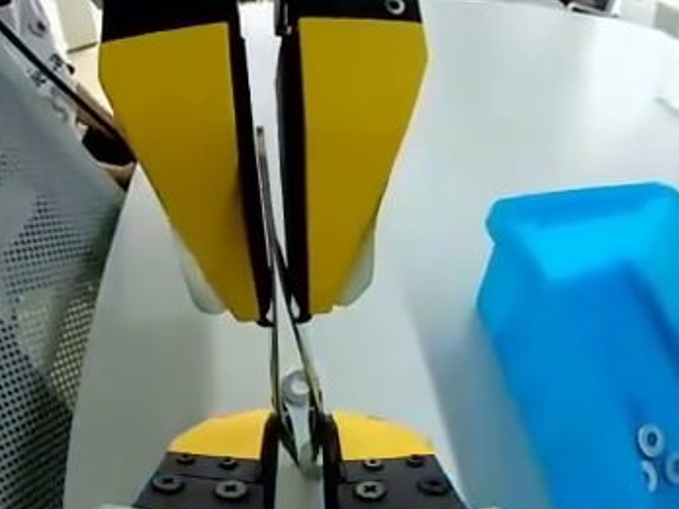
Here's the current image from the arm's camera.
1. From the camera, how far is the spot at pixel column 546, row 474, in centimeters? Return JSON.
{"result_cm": 12.1}
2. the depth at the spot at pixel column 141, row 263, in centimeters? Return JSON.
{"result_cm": 19.9}
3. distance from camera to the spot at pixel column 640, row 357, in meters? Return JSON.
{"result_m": 0.152}
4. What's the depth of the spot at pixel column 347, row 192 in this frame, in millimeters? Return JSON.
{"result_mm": 61}
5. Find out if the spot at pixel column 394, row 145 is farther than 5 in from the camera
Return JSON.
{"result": false}
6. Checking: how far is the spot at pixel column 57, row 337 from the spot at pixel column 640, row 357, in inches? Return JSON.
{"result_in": 11.1}
